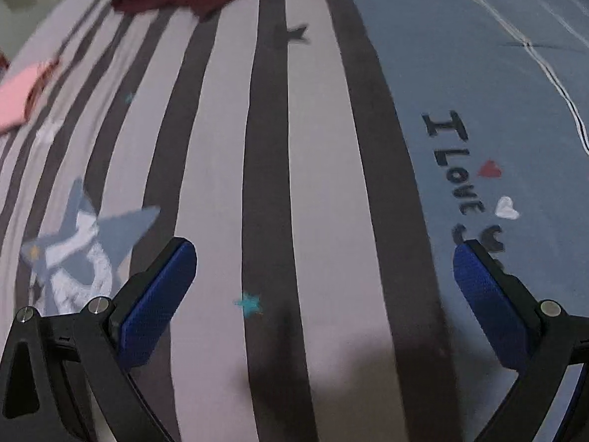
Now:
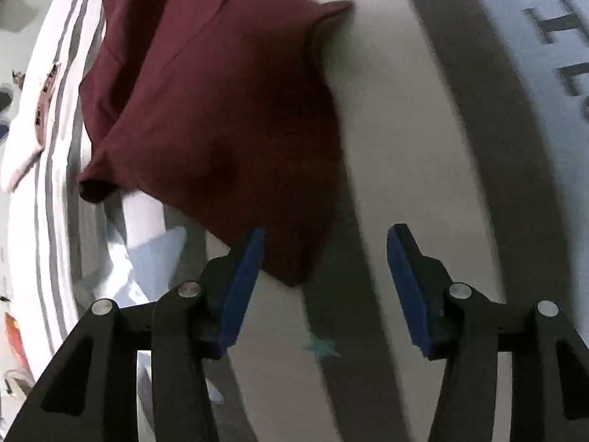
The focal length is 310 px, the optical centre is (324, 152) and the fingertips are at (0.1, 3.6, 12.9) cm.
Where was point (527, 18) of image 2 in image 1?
[422, 119]
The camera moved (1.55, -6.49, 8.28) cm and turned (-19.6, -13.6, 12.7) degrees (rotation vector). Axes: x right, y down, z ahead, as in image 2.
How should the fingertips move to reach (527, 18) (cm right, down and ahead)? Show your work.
In image 1: (422, 119)
Lens distortion: too large to triangulate
Depth by eye ≈ 13.6 cm
Right of the camera ≈ 11.5 cm
Down from the camera ≈ -7.6 cm
From the fingertips = (right, down, depth) - fingertips = (11.5, -7.6, 13.6) - (0.1, 3.6, 12.9) = (11.4, -11.2, 0.7) cm
Between the fingers? no
